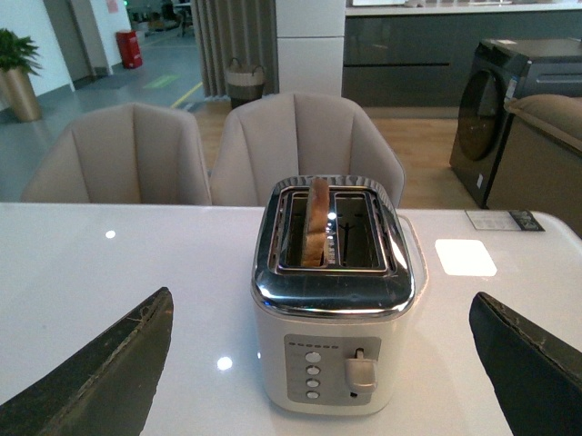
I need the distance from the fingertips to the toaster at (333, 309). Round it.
approximately 21 cm
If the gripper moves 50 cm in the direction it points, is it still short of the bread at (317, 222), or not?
no
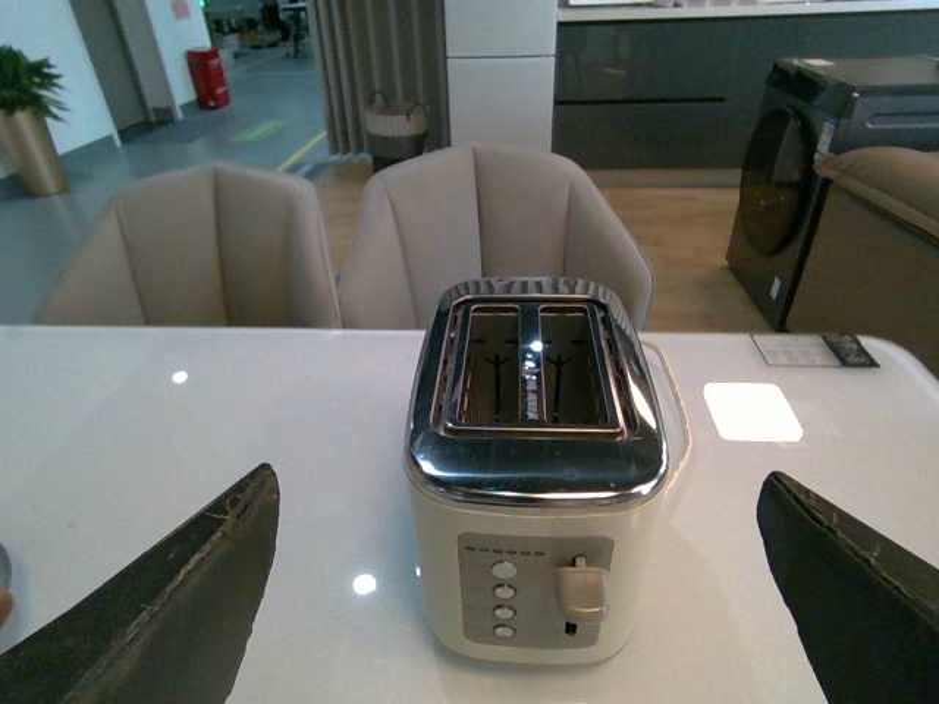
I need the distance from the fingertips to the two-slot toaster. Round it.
approximately 21 cm
